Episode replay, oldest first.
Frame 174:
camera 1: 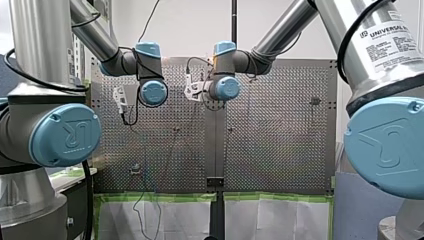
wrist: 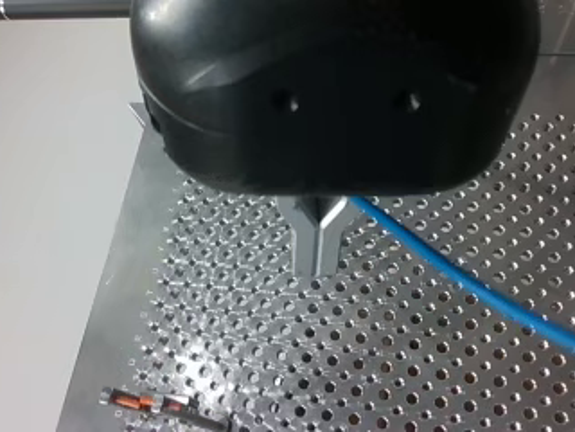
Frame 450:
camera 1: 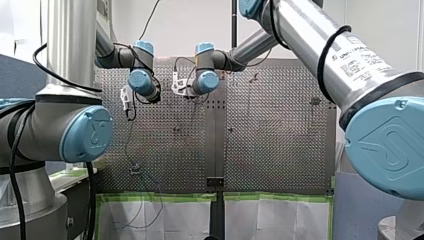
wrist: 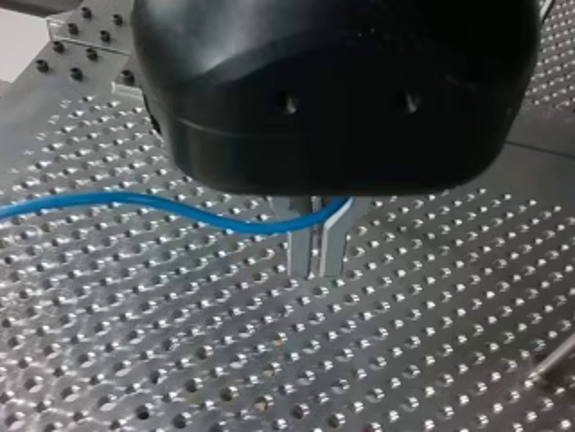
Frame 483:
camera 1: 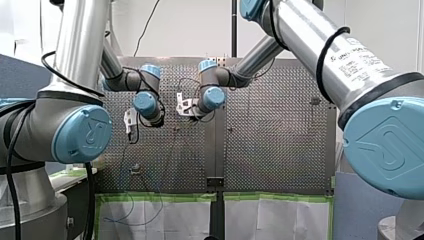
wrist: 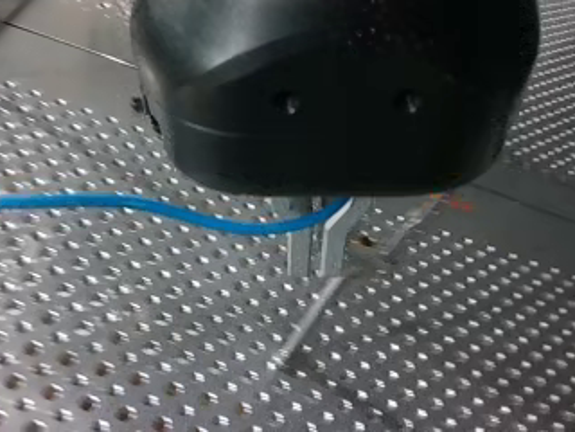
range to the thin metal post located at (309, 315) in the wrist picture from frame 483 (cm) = 29.8
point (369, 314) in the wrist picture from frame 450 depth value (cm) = 34.6
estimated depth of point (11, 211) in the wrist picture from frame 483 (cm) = 34.6
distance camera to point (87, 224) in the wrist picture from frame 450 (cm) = 35.7
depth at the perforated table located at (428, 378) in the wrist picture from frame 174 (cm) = 40.6
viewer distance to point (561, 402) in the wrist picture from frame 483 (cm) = 38.2
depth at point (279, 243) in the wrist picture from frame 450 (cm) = 37.2
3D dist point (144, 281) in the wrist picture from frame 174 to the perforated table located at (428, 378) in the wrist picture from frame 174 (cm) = 24.9
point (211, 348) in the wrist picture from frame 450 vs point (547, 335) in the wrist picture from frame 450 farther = point (547, 335) in the wrist picture from frame 450
